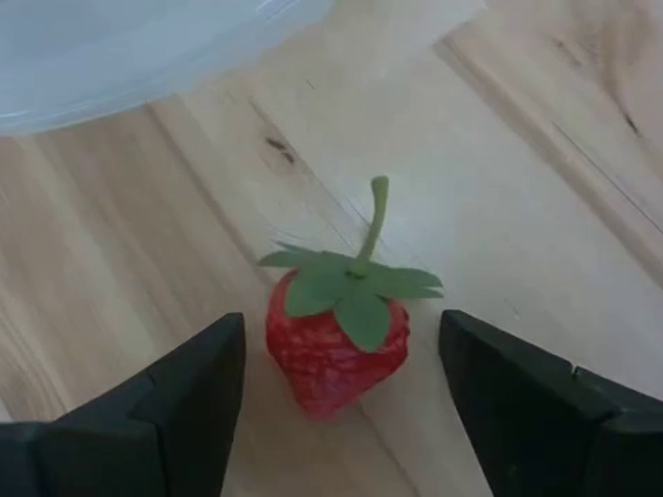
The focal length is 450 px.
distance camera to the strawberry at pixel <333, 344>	9.4 centimeters.
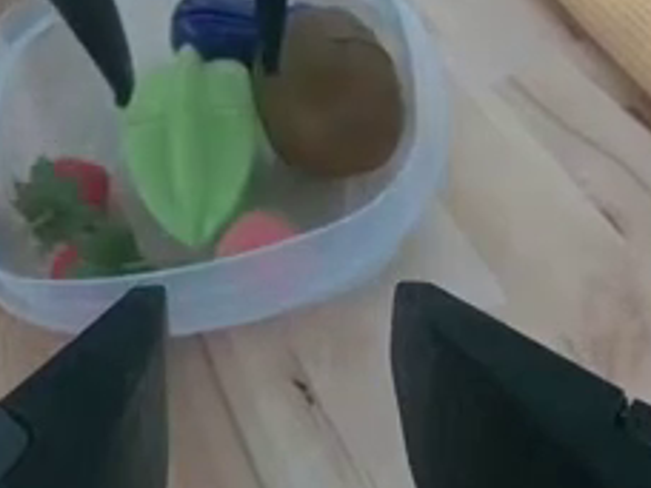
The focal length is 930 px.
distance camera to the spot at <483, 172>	34.6 centimeters.
